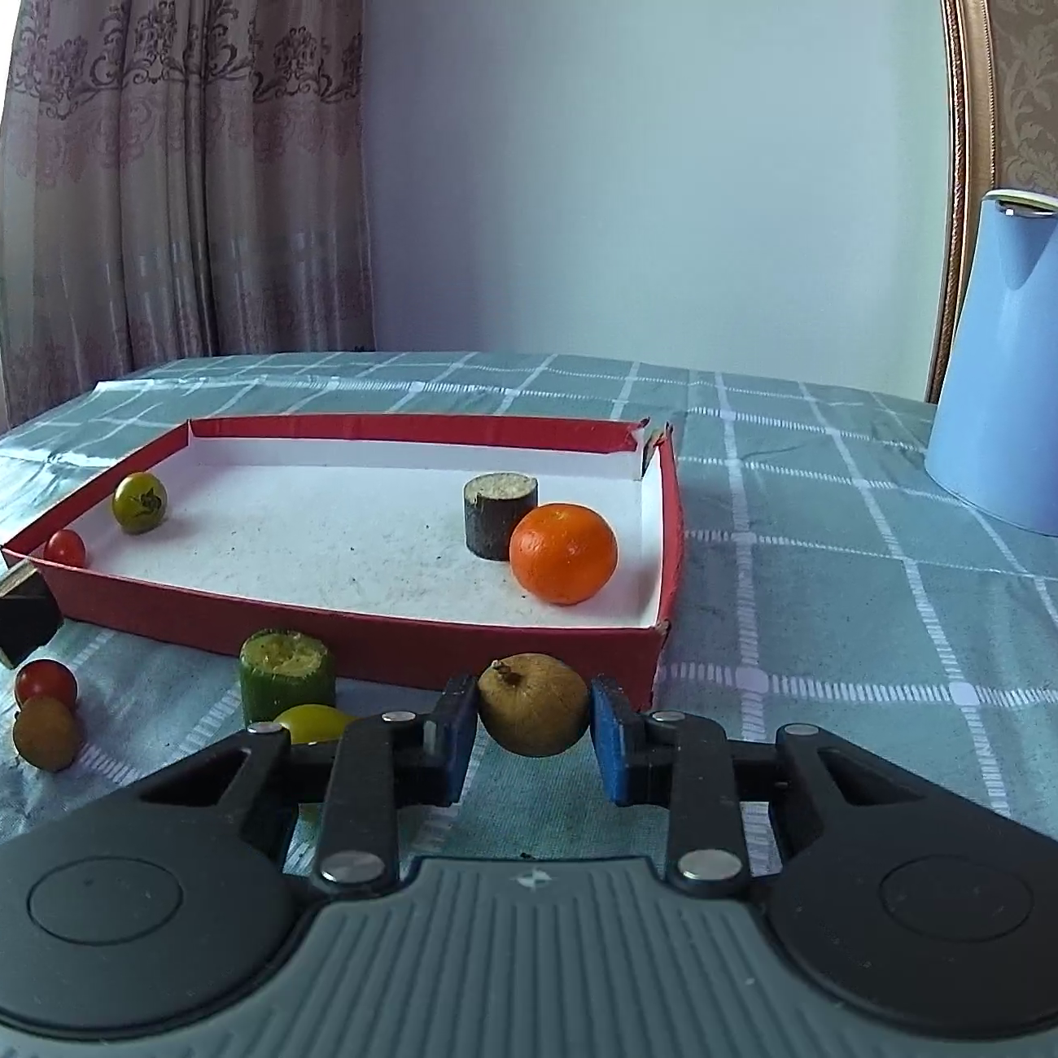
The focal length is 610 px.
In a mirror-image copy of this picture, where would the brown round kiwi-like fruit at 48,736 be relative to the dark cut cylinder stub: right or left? right
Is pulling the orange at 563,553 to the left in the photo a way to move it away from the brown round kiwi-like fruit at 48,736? no
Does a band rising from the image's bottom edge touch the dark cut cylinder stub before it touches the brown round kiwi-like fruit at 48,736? no
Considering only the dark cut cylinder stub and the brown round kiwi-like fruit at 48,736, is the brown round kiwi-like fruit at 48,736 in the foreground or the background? the foreground
